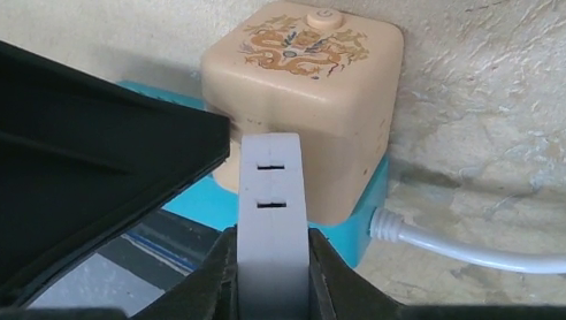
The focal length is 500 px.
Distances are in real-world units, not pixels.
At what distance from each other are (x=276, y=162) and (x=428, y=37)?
81 mm

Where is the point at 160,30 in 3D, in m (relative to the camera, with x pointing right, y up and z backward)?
(-0.059, 0.062, -0.238)

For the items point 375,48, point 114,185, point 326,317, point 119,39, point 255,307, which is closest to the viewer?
point 326,317

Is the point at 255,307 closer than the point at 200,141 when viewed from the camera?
Yes

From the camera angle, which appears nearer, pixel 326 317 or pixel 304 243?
pixel 326 317

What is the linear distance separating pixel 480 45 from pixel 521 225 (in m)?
0.082

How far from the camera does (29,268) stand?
0.383 feet

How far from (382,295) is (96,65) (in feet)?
0.791

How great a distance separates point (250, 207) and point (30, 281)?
5.4 centimetres

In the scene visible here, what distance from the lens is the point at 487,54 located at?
172 mm

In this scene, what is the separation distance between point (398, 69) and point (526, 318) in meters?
0.153

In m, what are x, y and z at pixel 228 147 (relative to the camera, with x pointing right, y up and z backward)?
(-0.017, 0.004, -0.159)

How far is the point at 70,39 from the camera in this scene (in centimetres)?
27.5

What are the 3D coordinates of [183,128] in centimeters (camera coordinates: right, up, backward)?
(-3.0, 1.0, -15.2)

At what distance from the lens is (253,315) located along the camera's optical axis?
117 millimetres

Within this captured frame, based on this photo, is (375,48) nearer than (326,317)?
No

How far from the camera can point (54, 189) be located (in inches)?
5.12

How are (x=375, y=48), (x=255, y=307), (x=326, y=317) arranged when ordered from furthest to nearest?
1. (x=375, y=48)
2. (x=255, y=307)
3. (x=326, y=317)

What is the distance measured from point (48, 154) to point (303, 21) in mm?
95

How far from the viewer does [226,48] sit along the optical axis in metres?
0.161

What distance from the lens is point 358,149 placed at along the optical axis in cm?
16.0

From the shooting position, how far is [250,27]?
0.560 feet

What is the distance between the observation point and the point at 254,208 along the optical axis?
0.415 ft
